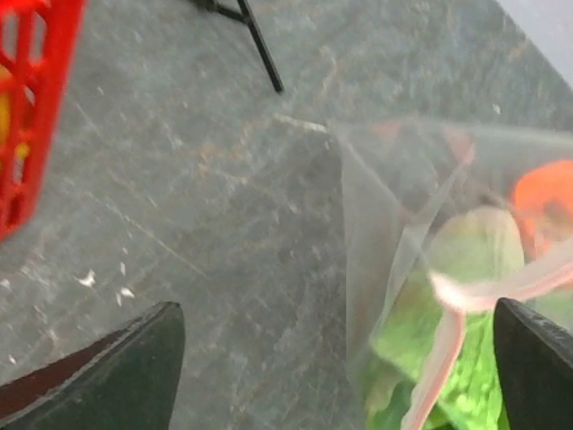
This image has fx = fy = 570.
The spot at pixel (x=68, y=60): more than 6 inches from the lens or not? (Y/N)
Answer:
Y
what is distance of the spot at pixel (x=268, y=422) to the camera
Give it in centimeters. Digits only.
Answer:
36.8
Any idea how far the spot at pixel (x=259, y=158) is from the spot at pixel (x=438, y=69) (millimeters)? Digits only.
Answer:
254
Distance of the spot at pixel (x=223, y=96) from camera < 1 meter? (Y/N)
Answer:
Y
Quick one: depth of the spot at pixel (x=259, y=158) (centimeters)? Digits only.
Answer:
47.1
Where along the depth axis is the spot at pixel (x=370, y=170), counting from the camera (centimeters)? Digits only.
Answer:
50.3
